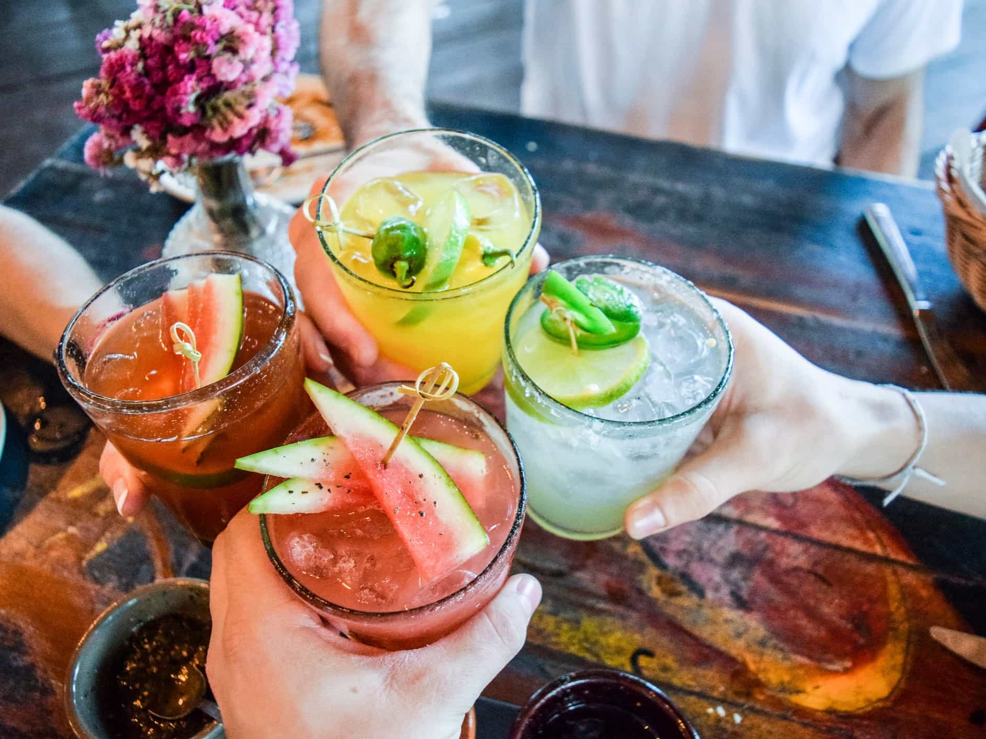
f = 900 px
### How far does the lime wedge in drink at (441, 247) extend at its longest? Measure in centimetres. Digits only.
5.2

### How far apart are the metal knife at (918, 300) and the lime wedge in drink at (441, 247) in real space, point to point? Measure in centimetres. Digits only.
25.4

### What's nearer the camera in this picture, the citrus juice drink at (162, 395) or the metal knife at (918, 300)?
citrus juice drink

### The citrus juice drink at (162, 395): how wide? Measure in centimetres. Digits only.
7.8

### Estimate the true distance between the citrus juice drink at (162, 395) and the watermelon slice garnish at (350, 476). Measure in centimetres. Digits only.
7.9

### Of the watermelon slice garnish at (350, 476) and the lime wedge in drink at (441, 247), which is a longer way from the camera?
lime wedge in drink

